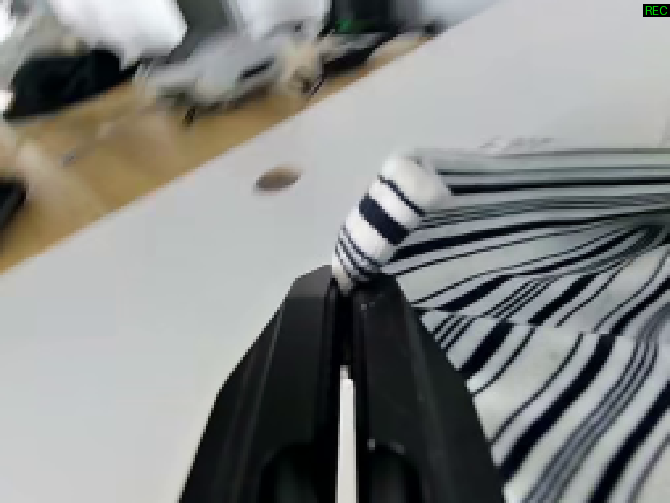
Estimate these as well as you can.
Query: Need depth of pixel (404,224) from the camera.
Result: around 2.8 inches
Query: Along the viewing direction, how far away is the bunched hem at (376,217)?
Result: around 2.9 inches
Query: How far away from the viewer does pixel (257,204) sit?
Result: around 15.6 inches
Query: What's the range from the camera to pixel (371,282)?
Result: around 3.1 inches
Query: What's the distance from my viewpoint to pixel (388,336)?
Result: around 2.5 inches
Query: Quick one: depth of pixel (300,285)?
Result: around 3.1 inches
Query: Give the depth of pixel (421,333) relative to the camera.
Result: around 2.6 inches
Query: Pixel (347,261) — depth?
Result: around 3.1 inches
